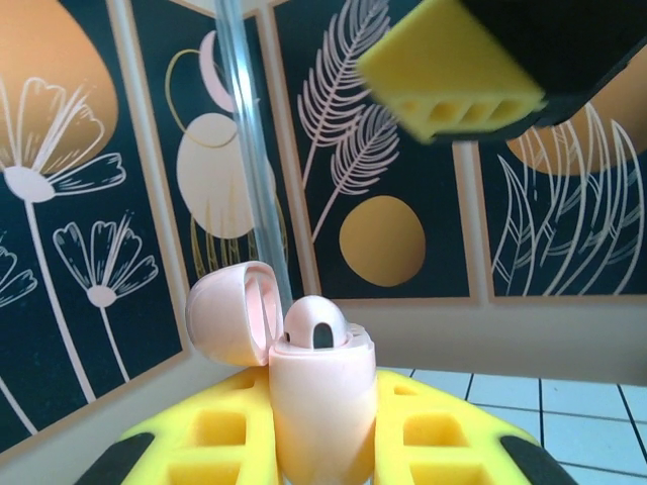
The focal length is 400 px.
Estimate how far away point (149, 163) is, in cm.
65.1
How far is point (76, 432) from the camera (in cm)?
51.7
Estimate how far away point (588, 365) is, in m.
0.65
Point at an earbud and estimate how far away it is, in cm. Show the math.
Location: (315, 323)
Edges: (284, 321), (346, 321)
Apparent size = 346 - 284 = 62 px
True size ≈ 1.2 cm
Depth = focal length × true size / apparent size = 400 × 1.2 / 62 = 7.7 cm
